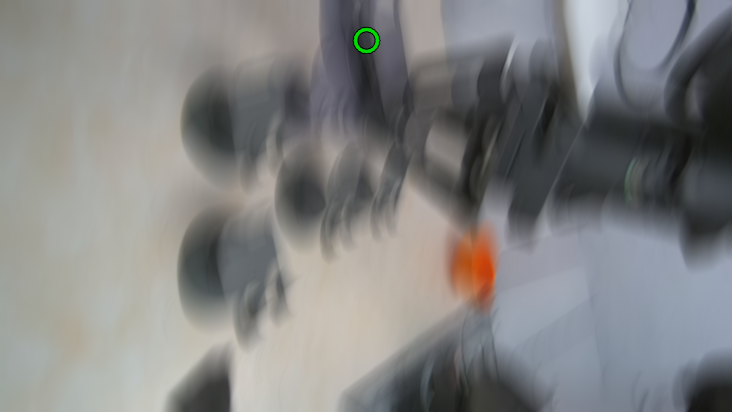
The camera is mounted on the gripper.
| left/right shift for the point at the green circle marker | right: 1.1 cm |
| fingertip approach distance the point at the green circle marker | 12.9 cm |
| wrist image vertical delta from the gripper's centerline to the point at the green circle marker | up: 6.8 cm |
